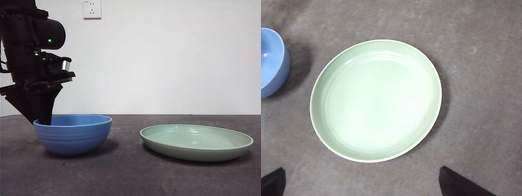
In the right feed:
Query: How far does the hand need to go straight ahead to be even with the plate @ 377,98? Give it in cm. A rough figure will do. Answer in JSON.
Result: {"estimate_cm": 25}
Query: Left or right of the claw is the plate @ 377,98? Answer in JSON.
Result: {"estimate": "right"}
